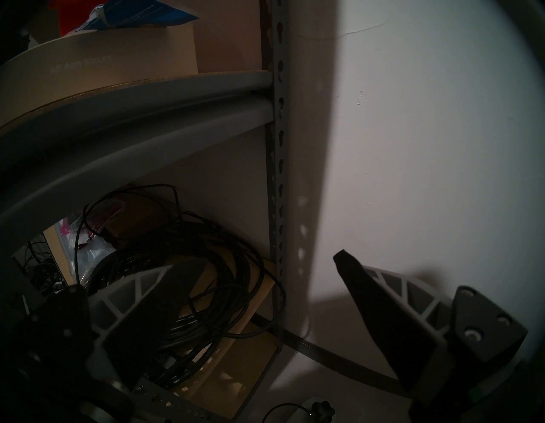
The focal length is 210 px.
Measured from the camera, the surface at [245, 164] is 35.7 centimetres away.
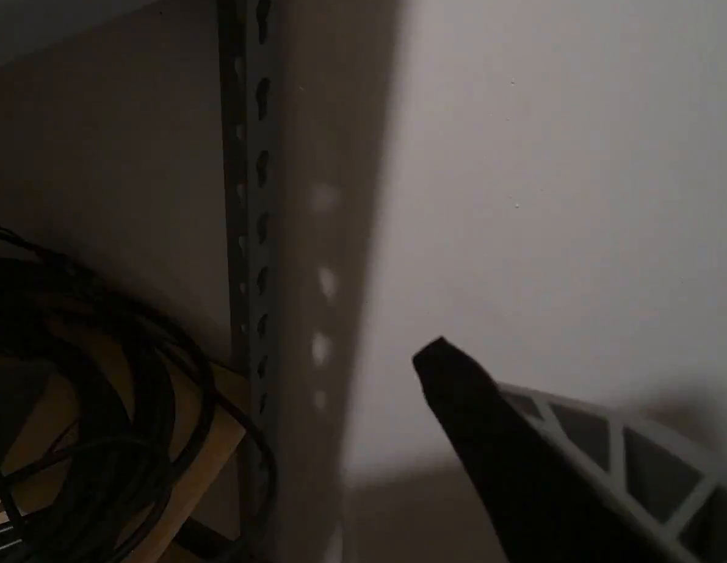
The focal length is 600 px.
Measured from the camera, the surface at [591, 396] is 35.0 centimetres away.
